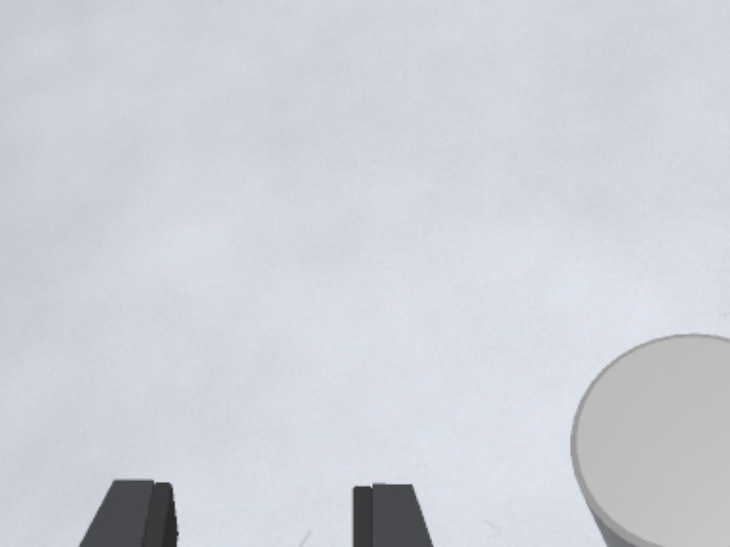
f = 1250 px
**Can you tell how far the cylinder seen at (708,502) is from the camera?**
13.5 cm.

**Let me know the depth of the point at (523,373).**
23.3 cm.

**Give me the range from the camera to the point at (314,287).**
25.5 cm.

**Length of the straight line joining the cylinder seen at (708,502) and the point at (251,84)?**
17.7 cm.

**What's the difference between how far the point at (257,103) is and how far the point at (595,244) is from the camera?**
4.2 cm.

